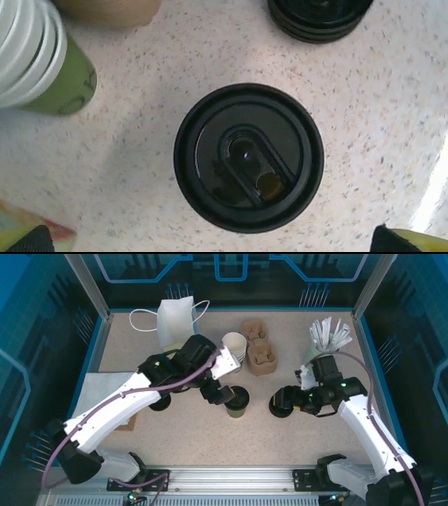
Ignoring sideways offset, the lidded takeout coffee located at (249, 158) is ahead of the fingertips along the tool axis by 4 inches.
To grasp the lidded takeout coffee located at (249, 158), the jaws have to slide right.
